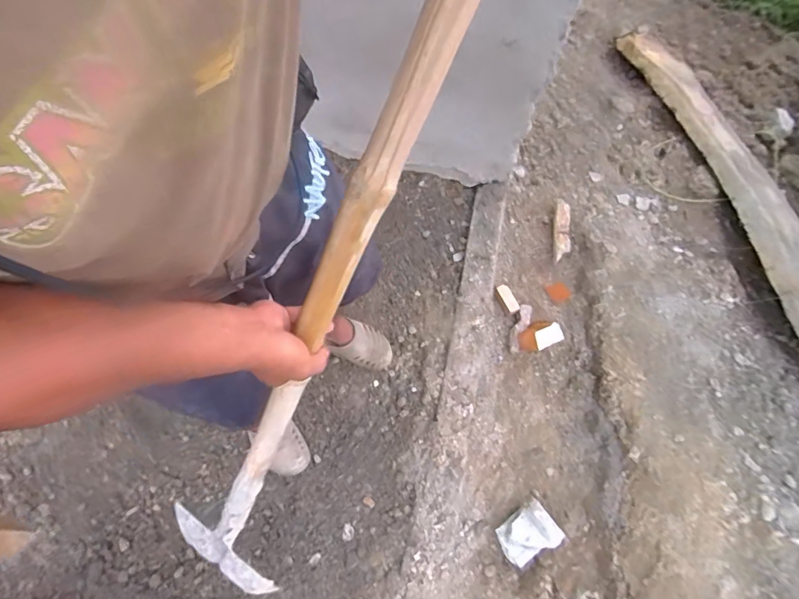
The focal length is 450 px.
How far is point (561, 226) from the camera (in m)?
1.494
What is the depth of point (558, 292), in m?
1.442
